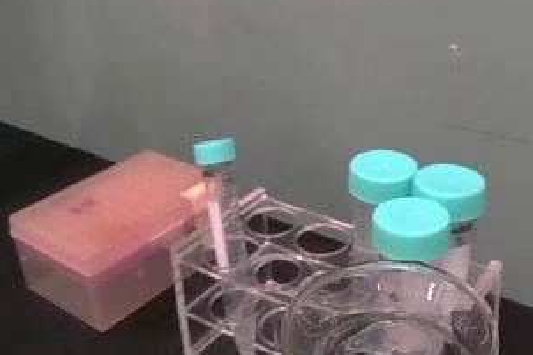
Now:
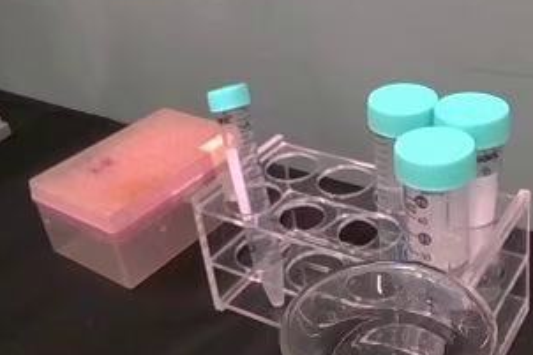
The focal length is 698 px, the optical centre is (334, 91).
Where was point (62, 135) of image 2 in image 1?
[43, 167]
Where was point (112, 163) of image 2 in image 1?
[93, 204]
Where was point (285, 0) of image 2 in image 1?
[273, 46]
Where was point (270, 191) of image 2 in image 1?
[249, 245]
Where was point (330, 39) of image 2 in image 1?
[316, 87]
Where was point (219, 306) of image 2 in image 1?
out of view
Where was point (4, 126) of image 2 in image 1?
out of view
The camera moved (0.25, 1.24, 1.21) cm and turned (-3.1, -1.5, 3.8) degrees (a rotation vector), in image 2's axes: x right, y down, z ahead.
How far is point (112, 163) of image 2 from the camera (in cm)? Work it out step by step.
In image 1: (93, 204)
Lens distortion: small
Corrected for the turn = (93, 204) rotated by (3.1, 1.5, -3.8) degrees = (122, 180)
Disparity in y = 180 - 163 = 17 px
Pixels from centre = 180 - 91 = 89 px
Depth = (focal length * move down - pixels from centre * move ahead) / disparity = (698 * 1.24 - 89 * 1.21) / 17 = (865.52 - 107.69) / 17 = 757.83 / 17 = 44.6 cm
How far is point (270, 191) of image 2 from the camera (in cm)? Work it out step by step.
In image 1: (249, 245)
Lens distortion: small
Corrected for the turn = (249, 245) rotated by (3.1, 1.5, -3.8) degrees = (277, 210)
Disparity in y = 210 - 191 = 19 px
Pixels from centre = 210 - 91 = 119 px
Depth = (focal length * move down - pixels from centre * move ahead) / disparity = (698 * 1.24 - 119 * 1.21) / 19 = (865.52 - 143.99) / 19 = 721.53 / 19 = 38.0 cm
